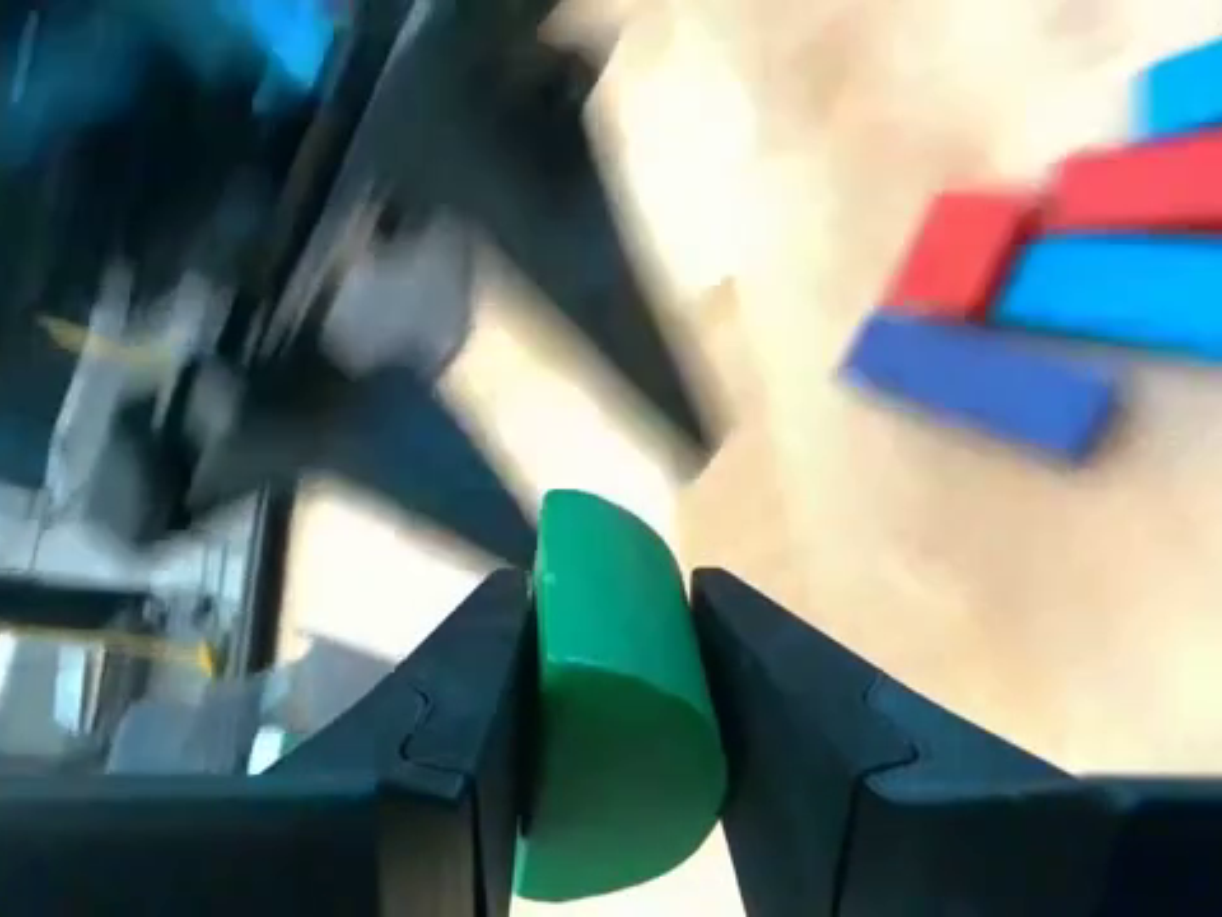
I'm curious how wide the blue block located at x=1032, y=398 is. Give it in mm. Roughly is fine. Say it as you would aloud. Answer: Twenty-seven millimetres
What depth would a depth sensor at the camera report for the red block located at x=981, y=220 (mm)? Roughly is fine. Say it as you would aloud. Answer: Two hundred thirty-eight millimetres
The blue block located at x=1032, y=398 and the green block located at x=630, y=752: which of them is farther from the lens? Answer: The blue block
